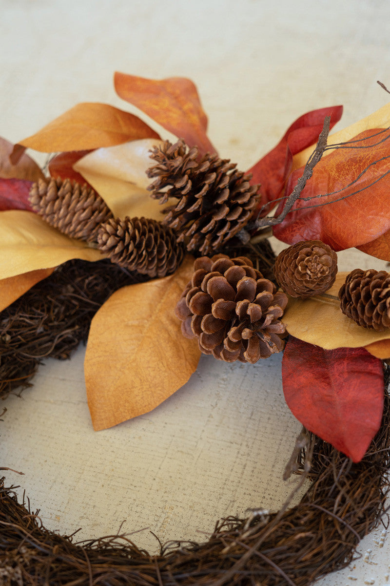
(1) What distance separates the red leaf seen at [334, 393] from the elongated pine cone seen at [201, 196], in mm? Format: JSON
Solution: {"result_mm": 118}
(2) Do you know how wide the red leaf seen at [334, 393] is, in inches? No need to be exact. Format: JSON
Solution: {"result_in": 2}
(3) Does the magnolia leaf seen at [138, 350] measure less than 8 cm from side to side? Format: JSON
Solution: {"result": true}
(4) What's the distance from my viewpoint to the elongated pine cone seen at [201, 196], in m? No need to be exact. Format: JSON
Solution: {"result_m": 0.40}
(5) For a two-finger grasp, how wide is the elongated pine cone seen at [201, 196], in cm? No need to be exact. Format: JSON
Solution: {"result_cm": 5}
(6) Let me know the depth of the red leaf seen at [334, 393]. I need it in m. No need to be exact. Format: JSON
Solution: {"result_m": 0.38}
